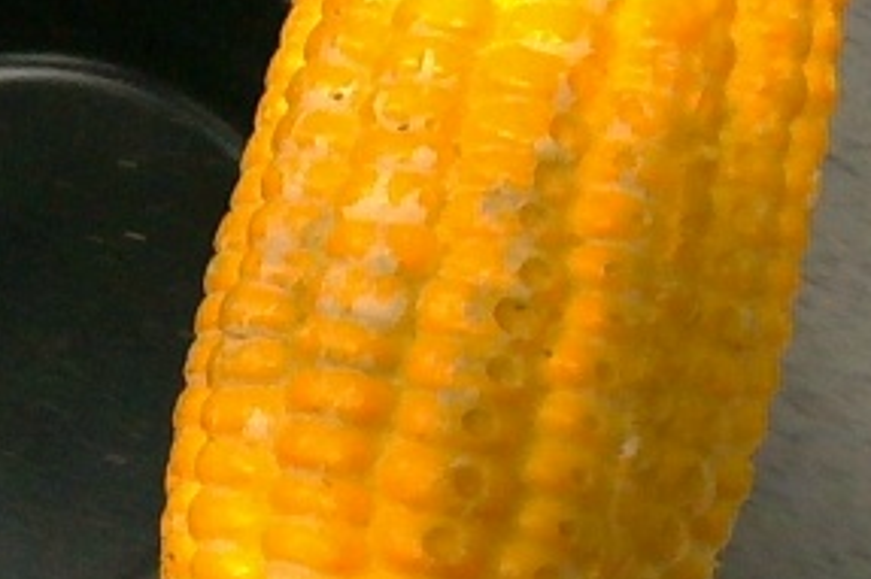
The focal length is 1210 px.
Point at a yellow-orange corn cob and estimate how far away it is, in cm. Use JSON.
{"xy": [499, 310], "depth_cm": 8.1}
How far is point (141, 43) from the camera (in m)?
0.251
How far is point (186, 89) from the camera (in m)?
0.256
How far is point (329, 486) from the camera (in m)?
0.082
